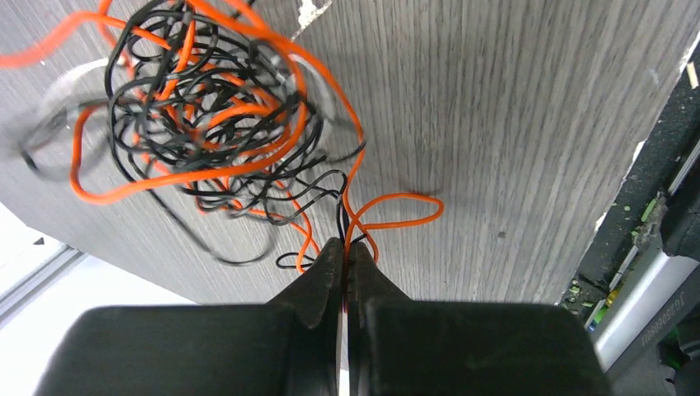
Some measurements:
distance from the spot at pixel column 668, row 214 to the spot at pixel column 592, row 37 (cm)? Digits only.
6.5
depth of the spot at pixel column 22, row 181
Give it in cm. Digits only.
39.3
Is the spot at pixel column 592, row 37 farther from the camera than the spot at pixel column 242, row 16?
No
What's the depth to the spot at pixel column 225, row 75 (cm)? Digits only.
12.4
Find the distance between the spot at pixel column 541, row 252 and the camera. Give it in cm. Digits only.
13.8
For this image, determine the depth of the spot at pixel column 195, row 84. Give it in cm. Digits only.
12.1
